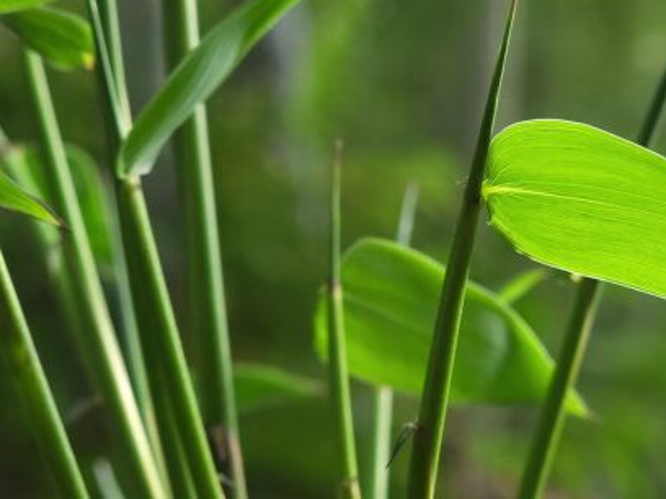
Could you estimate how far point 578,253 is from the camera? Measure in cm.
approximately 45.2 cm
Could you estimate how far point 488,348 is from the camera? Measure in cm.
approximately 58.6 cm
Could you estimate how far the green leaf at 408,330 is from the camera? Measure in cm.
approximately 60.1 cm
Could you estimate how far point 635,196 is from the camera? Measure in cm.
approximately 43.7 cm
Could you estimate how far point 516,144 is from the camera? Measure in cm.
approximately 44.5 cm
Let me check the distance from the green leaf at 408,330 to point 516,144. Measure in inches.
approximately 6.8 in
